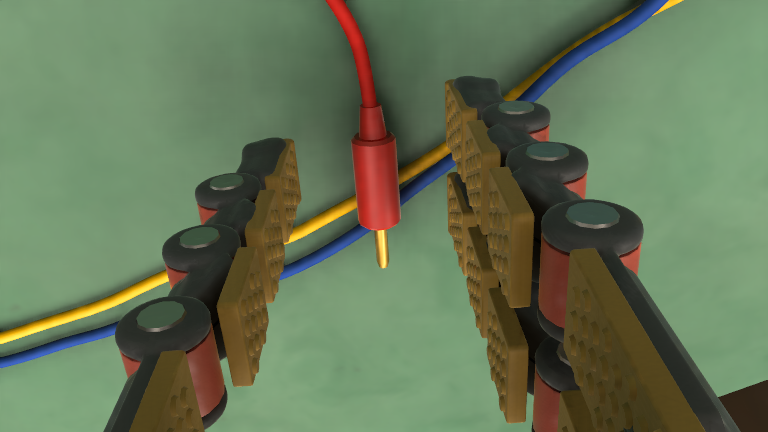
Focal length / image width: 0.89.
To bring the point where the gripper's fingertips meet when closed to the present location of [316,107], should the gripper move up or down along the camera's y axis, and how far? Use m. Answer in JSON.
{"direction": "up", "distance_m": 0.026}

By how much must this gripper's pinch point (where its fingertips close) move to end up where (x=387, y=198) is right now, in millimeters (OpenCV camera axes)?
(4, 0, 31)

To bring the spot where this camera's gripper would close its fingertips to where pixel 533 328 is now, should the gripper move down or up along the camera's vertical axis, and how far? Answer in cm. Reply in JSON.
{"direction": "down", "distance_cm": 2.6}

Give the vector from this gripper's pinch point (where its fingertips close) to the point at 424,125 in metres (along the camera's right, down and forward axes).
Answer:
(0.015, -0.022, 0.035)

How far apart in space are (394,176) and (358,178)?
1.0cm

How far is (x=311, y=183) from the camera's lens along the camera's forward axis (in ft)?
0.70

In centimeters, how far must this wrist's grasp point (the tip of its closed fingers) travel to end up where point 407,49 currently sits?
4.6

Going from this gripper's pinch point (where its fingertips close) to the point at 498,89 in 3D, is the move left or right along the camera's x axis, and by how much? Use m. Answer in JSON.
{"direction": "right", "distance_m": 0.031}

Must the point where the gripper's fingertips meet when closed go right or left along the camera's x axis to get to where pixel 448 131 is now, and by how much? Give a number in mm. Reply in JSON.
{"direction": "right", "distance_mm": 19}

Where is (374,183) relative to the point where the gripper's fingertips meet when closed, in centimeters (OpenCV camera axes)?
(0.0, -0.4, 2.8)

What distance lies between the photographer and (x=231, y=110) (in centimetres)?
19.8

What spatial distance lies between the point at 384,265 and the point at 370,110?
0.05 meters

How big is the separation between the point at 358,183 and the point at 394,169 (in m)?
0.01

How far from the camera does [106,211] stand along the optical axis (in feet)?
0.71

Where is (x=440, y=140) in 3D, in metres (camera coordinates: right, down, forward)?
(0.017, -0.023, 0.207)

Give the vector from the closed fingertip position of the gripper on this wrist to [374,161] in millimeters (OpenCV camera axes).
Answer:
(0, -10, 25)

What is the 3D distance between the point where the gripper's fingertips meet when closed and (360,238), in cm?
6.1

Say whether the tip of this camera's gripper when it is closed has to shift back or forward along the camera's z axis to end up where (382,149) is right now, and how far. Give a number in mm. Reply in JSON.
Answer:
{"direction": "forward", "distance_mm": 24}

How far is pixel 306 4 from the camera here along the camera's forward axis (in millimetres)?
180

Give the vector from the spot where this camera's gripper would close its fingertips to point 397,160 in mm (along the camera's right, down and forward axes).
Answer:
(7, -12, 42)
